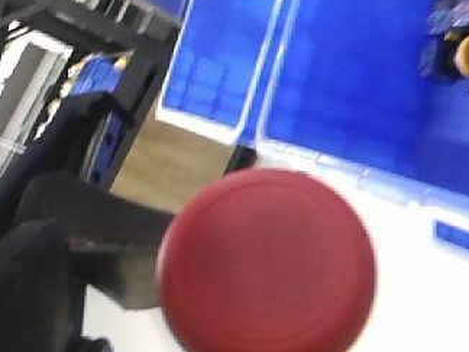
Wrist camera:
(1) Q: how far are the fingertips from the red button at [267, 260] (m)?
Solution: About 0.007 metres straight-line.
